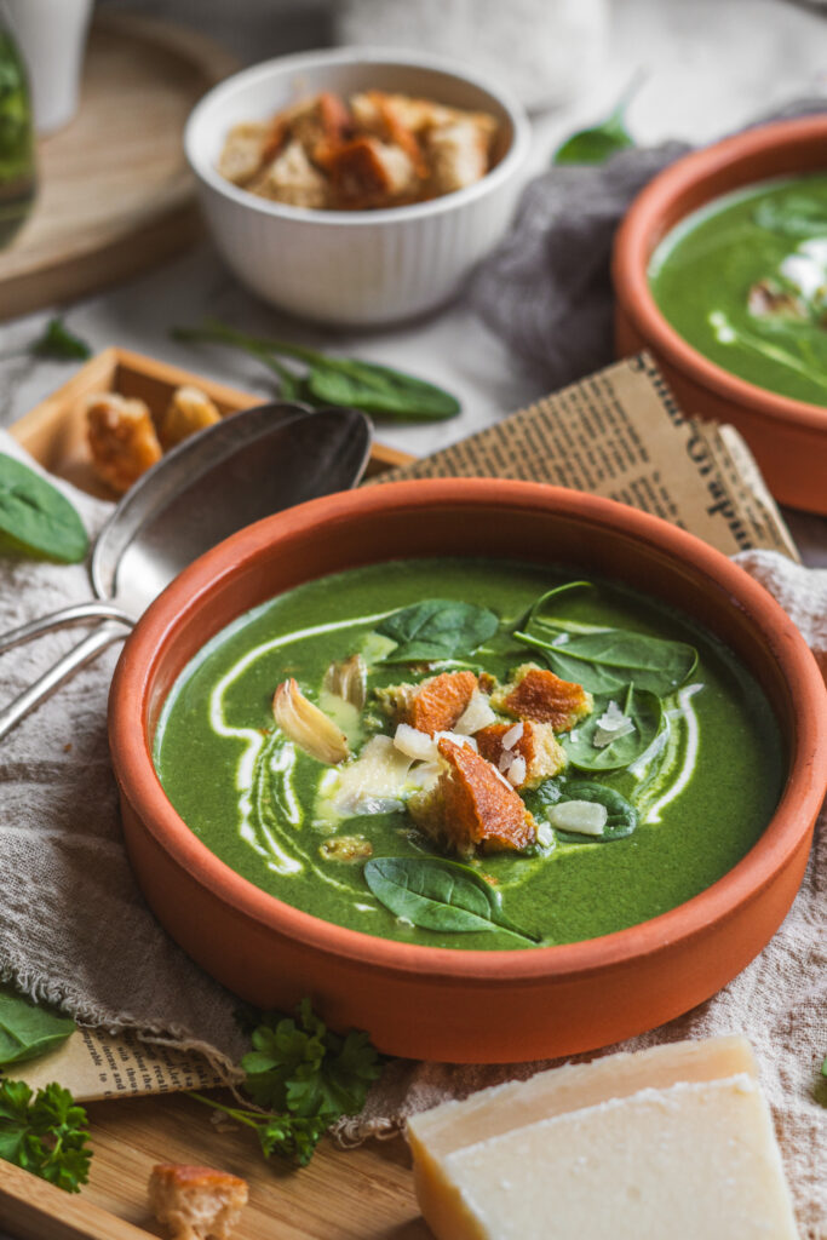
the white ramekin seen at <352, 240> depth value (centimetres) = 65.9
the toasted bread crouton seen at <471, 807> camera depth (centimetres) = 46.3
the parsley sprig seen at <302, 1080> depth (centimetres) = 44.7
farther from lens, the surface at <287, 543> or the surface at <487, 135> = surface at <487, 135>
